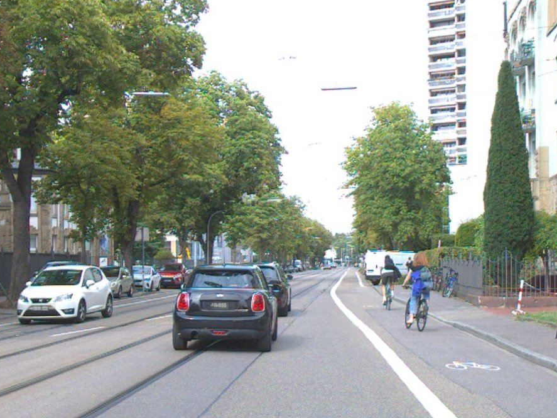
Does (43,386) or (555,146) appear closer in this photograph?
(43,386)

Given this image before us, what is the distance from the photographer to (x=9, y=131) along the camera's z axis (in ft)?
110

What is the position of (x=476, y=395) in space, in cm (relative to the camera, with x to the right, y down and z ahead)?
(235, 210, 1196)

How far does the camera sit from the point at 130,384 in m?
12.3

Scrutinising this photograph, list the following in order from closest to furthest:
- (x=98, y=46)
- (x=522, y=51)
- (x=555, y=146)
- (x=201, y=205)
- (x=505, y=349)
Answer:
(x=505, y=349) < (x=98, y=46) < (x=555, y=146) < (x=522, y=51) < (x=201, y=205)

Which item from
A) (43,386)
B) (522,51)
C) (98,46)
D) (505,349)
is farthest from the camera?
(522,51)

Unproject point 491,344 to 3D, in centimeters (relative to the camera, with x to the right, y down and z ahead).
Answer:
(405, 246, 1925)

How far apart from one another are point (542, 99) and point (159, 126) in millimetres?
19527

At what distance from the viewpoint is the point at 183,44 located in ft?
122

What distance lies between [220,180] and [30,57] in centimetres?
4213

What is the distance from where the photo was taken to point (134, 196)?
4746cm

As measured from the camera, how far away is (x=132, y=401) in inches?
422

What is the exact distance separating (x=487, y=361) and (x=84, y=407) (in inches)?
304

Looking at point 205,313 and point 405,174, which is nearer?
point 205,313

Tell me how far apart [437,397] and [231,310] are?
217 inches

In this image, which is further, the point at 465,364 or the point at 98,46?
the point at 98,46

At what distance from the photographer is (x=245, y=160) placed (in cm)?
8015

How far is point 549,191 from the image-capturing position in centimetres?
5154

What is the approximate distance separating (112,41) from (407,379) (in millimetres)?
22826

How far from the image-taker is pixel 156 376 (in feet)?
43.9

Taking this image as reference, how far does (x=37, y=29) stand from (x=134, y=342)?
46.9 ft

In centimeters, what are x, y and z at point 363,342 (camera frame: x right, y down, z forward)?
(160, 239, 1895)

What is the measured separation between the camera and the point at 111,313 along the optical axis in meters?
28.8
